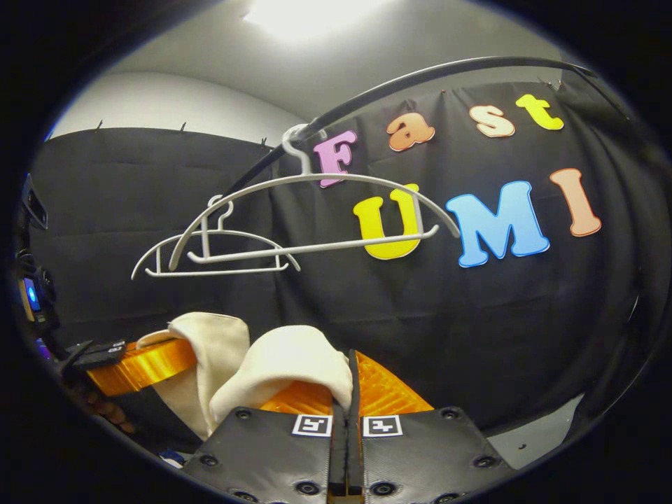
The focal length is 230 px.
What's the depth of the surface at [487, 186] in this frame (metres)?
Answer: Roughly 0.635 metres
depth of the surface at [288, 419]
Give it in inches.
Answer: Roughly 2.6 inches
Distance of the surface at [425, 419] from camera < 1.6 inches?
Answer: No
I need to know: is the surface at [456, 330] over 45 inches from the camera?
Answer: No
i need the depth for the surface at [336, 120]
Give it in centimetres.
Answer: Roughly 22.3 centimetres
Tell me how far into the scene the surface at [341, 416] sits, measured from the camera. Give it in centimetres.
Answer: Roughly 7.3 centimetres
